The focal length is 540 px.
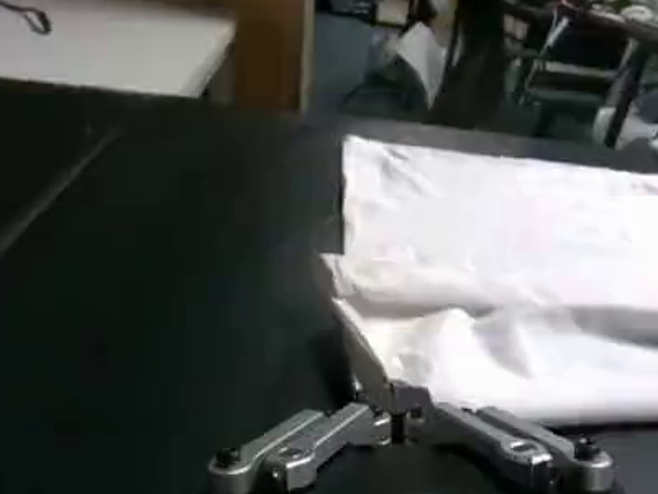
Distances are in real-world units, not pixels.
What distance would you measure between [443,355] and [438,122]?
5.412 feet

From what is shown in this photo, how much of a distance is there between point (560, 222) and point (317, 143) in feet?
0.737

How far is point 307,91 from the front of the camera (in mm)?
1034

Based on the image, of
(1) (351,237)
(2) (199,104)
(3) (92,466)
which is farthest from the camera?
(2) (199,104)

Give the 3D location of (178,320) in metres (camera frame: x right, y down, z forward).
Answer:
(-0.076, 0.038, 0.280)

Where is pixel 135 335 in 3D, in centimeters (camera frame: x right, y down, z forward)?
(-9.4, 4.3, 26.8)

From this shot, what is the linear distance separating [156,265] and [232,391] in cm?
10.9

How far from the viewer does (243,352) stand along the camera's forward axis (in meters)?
0.266

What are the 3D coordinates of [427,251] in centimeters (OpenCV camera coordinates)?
(6.5, 0.3, 35.5)

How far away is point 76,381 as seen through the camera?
0.241 metres

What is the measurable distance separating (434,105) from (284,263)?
168.5 centimetres

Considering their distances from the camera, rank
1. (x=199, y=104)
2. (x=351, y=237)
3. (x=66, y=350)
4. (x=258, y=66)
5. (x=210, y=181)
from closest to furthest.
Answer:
(x=66, y=350), (x=351, y=237), (x=210, y=181), (x=199, y=104), (x=258, y=66)

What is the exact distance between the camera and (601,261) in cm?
36.2

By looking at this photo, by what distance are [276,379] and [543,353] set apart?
13.3cm

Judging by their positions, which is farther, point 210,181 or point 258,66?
point 258,66

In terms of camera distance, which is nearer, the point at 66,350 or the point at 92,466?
the point at 92,466

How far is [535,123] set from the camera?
1.519 meters

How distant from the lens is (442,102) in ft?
5.987

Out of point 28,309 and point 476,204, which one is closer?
point 28,309

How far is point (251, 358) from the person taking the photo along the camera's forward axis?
262mm

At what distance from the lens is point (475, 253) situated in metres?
0.361

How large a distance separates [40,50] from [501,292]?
2.162 ft

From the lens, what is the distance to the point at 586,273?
13.77 inches
